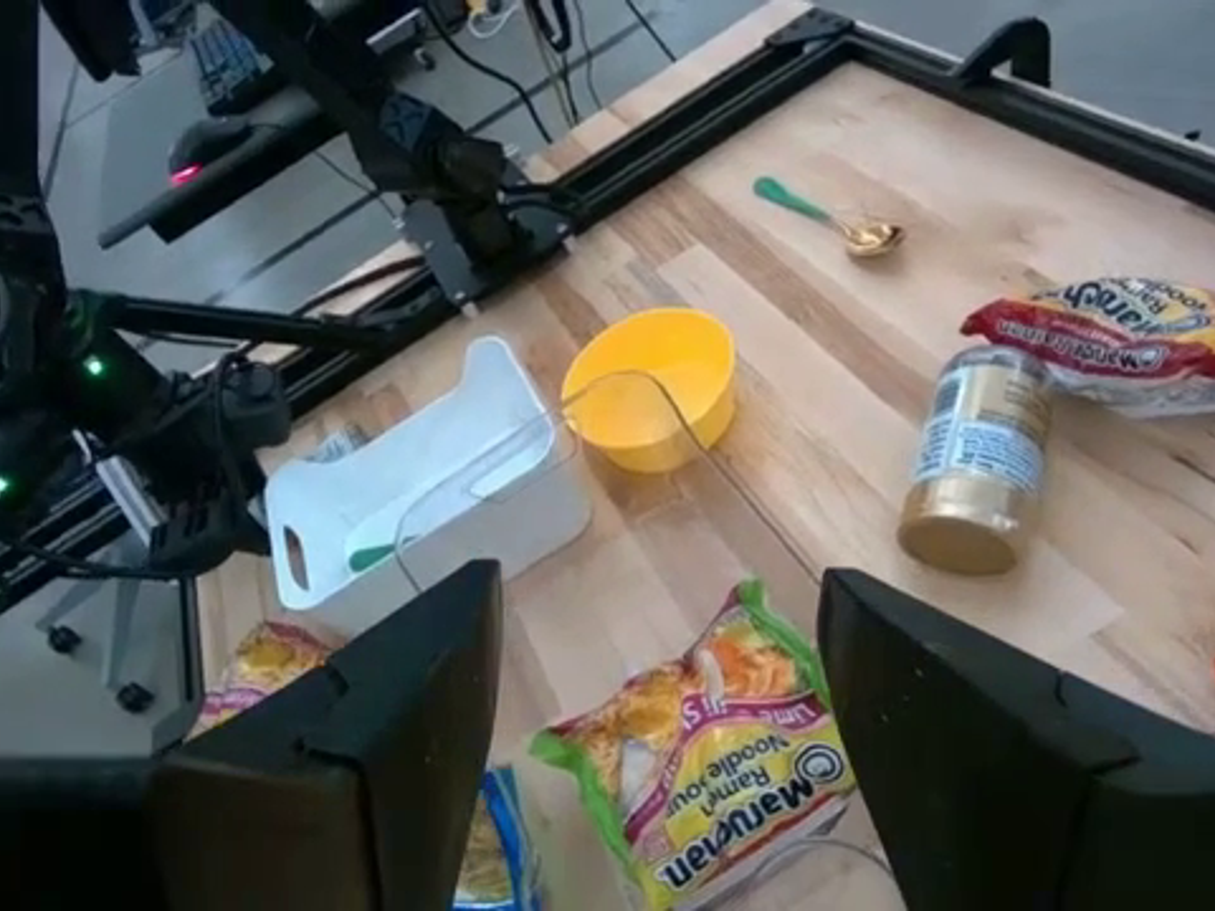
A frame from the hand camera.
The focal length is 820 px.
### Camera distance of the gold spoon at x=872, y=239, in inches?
Approximately 22.9 inches.

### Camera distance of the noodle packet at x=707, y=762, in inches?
Approximately 14.1 inches.

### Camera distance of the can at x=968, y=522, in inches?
Approximately 15.1 inches.

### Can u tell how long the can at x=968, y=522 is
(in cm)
Around 12.1 centimetres, longest side.

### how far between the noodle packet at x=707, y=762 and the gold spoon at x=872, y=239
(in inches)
The distance is about 15.5 inches.

